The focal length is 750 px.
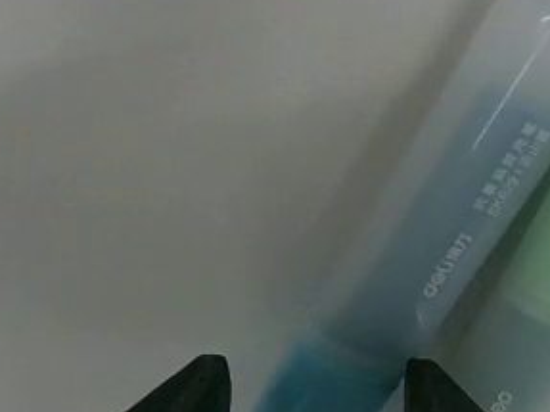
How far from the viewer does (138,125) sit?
154 millimetres

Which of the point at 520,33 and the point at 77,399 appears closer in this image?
the point at 520,33

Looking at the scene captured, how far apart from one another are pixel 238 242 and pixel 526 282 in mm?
59

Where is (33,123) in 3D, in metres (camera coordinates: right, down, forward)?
(-0.049, -0.017, 0.162)

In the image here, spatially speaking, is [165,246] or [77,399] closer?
[165,246]

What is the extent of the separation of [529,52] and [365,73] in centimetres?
2.9

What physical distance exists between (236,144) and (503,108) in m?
0.052

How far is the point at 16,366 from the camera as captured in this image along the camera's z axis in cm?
18.6

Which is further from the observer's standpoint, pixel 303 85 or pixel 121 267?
pixel 121 267

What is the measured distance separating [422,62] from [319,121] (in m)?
0.022

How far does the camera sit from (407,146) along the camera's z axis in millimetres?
139

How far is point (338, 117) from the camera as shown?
0.463 feet

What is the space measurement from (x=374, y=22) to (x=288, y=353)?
72 millimetres

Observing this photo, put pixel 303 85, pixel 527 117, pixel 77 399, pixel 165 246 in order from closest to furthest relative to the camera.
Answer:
pixel 527 117, pixel 303 85, pixel 165 246, pixel 77 399

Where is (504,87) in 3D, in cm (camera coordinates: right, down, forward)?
(3.8, -1.9, 12.2)

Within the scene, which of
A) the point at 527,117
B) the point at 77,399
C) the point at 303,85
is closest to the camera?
the point at 527,117

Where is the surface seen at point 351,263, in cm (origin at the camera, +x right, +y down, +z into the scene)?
(1.5, 1.1, 14.2)

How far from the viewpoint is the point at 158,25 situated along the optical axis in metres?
0.146

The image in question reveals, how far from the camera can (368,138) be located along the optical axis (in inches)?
5.54

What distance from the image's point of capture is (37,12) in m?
0.153

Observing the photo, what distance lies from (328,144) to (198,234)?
0.035 metres

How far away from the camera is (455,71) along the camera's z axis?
130 millimetres

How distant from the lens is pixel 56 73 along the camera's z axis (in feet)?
0.512
